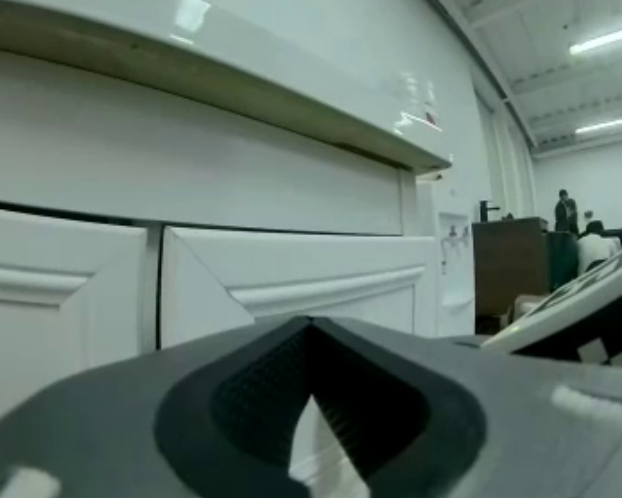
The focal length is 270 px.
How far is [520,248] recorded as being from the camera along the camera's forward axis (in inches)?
52.81

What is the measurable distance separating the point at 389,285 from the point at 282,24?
0.915m

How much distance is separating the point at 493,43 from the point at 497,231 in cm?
262.1

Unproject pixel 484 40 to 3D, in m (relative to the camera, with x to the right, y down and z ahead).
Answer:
(2.070, -2.286, 2.189)

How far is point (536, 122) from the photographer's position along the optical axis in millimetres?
3772

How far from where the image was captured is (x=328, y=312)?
0.695ft

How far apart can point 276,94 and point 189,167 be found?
0.082m

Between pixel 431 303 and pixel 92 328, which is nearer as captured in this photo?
pixel 92 328

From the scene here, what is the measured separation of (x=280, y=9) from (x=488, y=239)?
5.292ft

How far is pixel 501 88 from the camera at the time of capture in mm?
3014

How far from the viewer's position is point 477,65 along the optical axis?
7.939 ft

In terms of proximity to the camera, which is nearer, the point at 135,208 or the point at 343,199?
the point at 135,208

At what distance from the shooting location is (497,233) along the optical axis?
1435 millimetres

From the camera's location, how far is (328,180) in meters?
0.261

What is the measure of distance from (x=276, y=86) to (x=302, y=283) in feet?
0.450

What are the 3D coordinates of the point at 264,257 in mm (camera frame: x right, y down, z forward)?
(-28, 5, 167)

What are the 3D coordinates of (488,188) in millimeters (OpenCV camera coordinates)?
(1598, -472, 2139)

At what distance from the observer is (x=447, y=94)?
5.328ft

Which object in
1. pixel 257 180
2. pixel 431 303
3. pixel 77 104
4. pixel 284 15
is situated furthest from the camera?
pixel 284 15

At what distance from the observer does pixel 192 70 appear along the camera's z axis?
5.29 inches

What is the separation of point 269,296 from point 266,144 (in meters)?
0.125

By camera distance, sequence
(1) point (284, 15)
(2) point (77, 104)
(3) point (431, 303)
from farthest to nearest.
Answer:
(1) point (284, 15) > (3) point (431, 303) > (2) point (77, 104)
